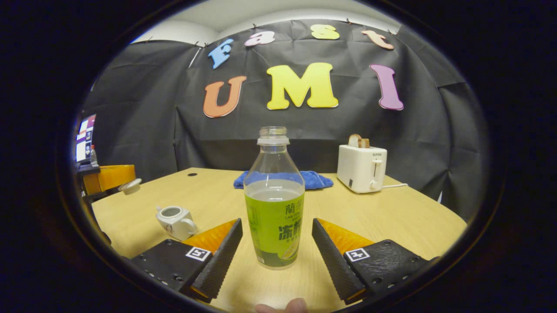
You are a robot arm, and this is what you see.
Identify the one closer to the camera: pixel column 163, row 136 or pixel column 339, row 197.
pixel column 339, row 197
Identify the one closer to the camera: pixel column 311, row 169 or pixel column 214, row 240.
pixel column 214, row 240
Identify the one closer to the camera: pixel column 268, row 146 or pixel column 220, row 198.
pixel column 268, row 146
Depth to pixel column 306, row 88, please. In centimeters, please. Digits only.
62.0
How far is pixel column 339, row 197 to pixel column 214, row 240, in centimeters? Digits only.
39.4
